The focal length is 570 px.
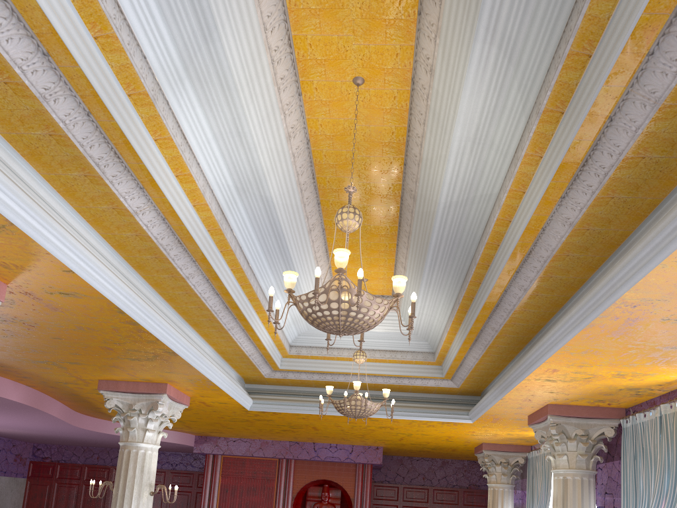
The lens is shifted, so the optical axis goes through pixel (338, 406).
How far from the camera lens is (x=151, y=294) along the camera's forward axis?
615 centimetres

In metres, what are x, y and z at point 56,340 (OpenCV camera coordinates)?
(-3.14, -0.73, 6.31)

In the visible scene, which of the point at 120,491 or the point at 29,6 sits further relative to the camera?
the point at 120,491

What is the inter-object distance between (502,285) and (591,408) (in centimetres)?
319

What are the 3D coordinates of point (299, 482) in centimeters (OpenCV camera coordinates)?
(-104, 202, 1504)

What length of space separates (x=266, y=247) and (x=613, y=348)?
3.73 m

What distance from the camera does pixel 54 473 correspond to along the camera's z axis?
17.4 m

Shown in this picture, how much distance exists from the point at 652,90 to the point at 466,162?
1.83 meters

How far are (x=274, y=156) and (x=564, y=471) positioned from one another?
19.0ft

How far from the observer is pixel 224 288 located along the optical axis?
618 cm

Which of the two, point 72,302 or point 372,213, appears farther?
point 372,213

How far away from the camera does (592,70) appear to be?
304 cm

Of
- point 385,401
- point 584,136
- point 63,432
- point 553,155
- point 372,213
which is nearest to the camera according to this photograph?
point 584,136

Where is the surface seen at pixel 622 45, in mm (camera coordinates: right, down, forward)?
(1359, -1726, 2709)

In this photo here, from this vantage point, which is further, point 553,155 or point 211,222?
point 211,222

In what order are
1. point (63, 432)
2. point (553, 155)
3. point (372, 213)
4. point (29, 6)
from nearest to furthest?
point (29, 6), point (553, 155), point (372, 213), point (63, 432)

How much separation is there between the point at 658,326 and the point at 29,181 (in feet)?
16.0

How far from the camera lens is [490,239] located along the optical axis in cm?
514

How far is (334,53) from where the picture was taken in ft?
13.8

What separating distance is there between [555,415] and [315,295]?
5.21 metres

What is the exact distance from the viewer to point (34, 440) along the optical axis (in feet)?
53.8

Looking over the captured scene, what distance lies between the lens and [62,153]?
3722 mm

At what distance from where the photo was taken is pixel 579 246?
4502 mm
